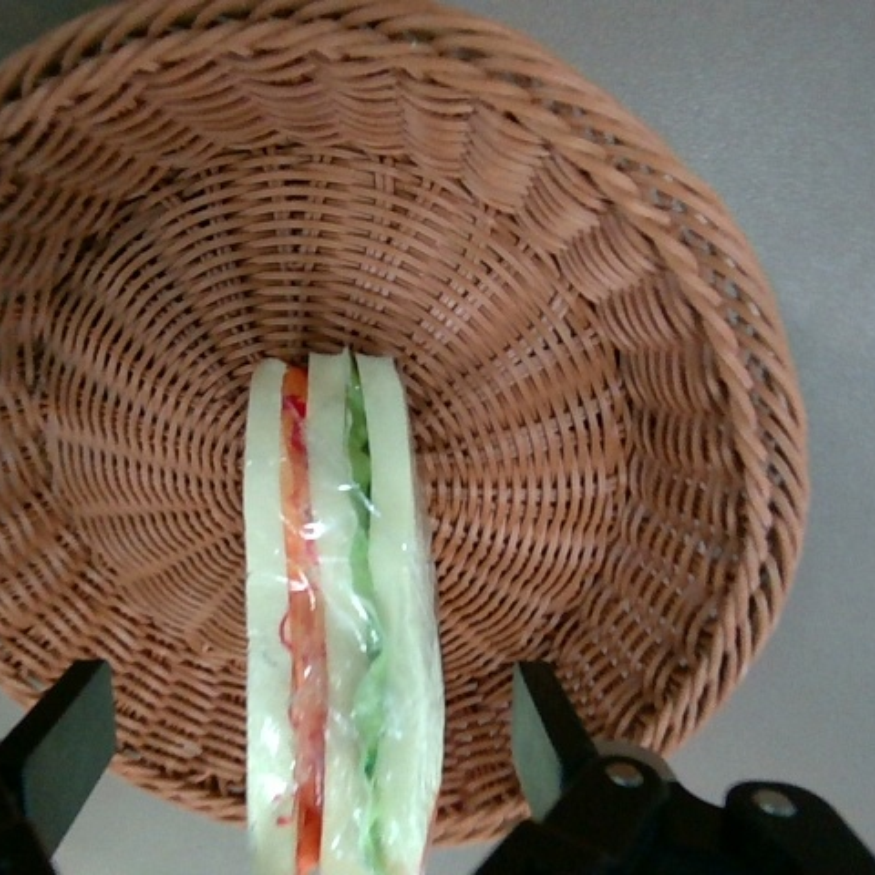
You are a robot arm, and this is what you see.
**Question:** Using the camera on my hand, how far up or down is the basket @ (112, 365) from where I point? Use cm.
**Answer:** 6.6 cm up

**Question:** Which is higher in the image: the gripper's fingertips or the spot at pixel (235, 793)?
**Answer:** the gripper's fingertips

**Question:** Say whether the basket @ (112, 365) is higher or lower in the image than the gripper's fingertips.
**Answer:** higher

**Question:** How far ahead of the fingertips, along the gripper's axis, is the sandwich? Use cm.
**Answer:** 2.7 cm

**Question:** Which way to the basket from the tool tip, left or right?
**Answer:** left

